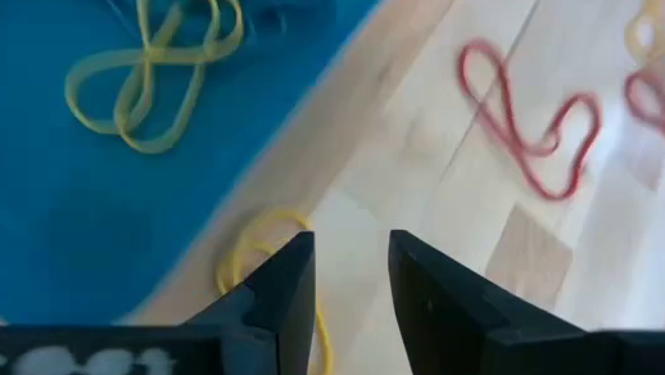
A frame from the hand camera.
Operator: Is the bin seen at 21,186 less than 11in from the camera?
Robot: yes
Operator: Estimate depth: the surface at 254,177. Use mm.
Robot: That's 172mm.
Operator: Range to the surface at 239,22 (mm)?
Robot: Roughly 164mm from the viewpoint.
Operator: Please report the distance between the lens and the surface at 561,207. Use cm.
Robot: Roughly 23.5cm from the viewpoint.
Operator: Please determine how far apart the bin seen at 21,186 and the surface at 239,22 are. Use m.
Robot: Somewhere around 0.099m.
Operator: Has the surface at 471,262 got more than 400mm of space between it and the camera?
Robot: no
